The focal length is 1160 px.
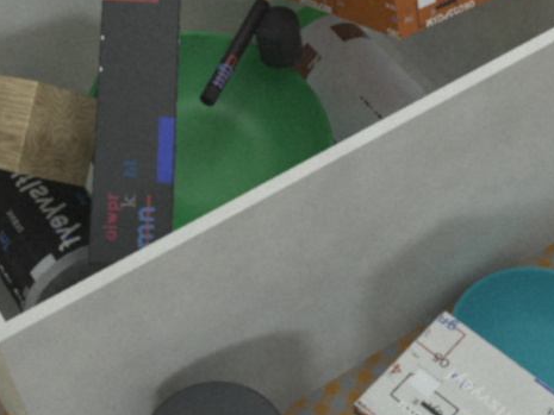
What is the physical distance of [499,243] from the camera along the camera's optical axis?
0.713m

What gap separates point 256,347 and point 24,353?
158 millimetres

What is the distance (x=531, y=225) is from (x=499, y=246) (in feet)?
0.085

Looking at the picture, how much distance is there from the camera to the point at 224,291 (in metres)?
0.557

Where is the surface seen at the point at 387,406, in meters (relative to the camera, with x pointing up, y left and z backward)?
(-0.089, -0.050, -0.520)

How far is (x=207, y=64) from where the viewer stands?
739 mm

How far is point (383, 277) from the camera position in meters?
0.650

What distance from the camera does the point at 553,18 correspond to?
0.685 m

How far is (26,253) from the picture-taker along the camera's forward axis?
68.2cm

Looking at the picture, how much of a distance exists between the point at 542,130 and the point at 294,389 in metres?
0.209

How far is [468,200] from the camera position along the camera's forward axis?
0.644 m

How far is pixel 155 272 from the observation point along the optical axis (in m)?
0.510

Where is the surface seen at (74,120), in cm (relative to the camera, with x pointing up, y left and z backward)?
(4.8, 11.3, -64.9)

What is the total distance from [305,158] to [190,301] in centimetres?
20.0

